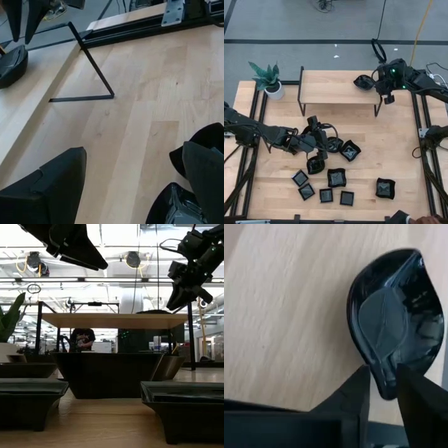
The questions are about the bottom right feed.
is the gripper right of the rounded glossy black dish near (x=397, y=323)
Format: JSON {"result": false}
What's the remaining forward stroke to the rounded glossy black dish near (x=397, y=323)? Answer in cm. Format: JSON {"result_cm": 3.2}
